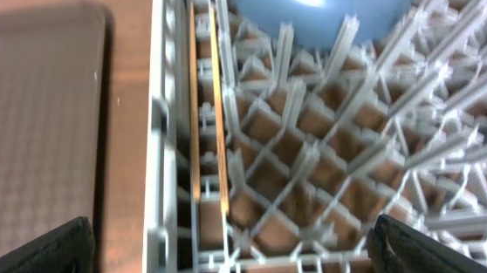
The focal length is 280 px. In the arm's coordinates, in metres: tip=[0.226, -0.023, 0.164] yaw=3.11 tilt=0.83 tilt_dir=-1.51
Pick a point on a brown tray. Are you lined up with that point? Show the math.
Brown tray: pixel (26, 54)
Going straight down, the gripper lands at: (245, 250)
Gap right in the picture ≈ -0.279 m
Gap up in the picture ≈ 0.232 m
Picture right, in the arm's axes = (cos(yaw), sin(yaw)) = (cos(3.11), sin(3.11)) = (-1.000, 0.032)
Picture up, in the arm's axes = (-sin(yaw), cos(yaw)) = (-0.032, -1.000)
Move = gap right × picture right + gap up × picture up = -0.279 × (-1.000, 0.032) + 0.232 × (-0.032, -1.000) = (0.272, -0.241) m
Goal = tip + move = (0.226, -0.023) + (0.272, -0.241) = (0.498, -0.264) m
Distance to move = √(0.272² + (-0.241)²) = 0.363 m
Lined up (within 0.02 m)? 0.363 ≥ 0.02, so no
